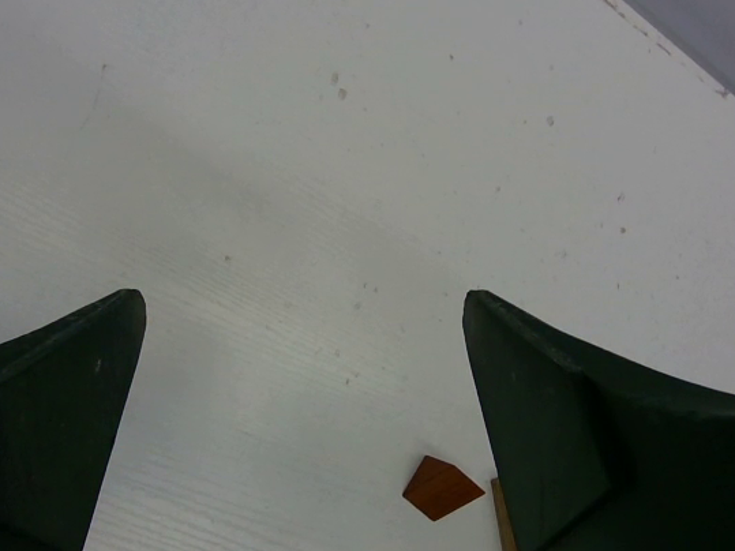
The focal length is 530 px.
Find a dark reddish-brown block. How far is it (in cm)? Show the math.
Position in the image: (438, 488)
Opposite edges: (416, 471), (459, 507)
Apparent span = sqrt((459 - 416)**2 + (507 - 471)**2) = 56 px
Real span ~ 3.3 cm
Depth = focal length * real span / apparent span = 530 * 3.3 / 56 = 31.2 cm
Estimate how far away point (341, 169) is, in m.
0.341
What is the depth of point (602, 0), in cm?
46.8
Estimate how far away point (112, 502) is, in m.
0.261
